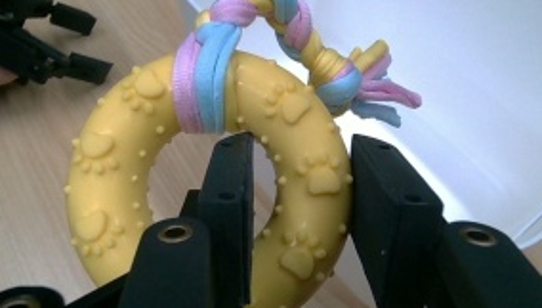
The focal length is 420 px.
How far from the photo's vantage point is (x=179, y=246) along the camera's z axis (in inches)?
2.60

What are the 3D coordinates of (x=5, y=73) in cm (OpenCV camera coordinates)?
(-22.5, -6.8, 34.7)

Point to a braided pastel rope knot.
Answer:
(298,31)

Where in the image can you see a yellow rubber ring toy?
(152, 203)

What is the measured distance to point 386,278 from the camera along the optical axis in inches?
3.04

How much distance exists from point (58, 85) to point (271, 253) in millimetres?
379

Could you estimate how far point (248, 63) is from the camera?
9.7 cm

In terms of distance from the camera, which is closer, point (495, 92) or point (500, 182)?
point (495, 92)

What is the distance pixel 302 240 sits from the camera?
91 mm

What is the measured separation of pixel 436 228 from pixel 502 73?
0.271 metres

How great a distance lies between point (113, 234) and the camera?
0.091 meters

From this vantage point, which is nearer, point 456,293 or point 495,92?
point 456,293

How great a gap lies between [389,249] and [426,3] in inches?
11.71

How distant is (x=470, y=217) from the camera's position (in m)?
0.319

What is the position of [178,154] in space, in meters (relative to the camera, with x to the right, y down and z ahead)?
(-0.079, 0.000, 0.356)

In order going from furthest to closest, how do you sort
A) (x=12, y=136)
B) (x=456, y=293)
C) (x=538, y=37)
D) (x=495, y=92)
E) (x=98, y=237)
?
(x=12, y=136), (x=495, y=92), (x=538, y=37), (x=98, y=237), (x=456, y=293)

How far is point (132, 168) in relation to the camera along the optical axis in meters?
0.096

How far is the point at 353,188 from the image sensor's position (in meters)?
0.096

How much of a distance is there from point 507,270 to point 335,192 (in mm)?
38
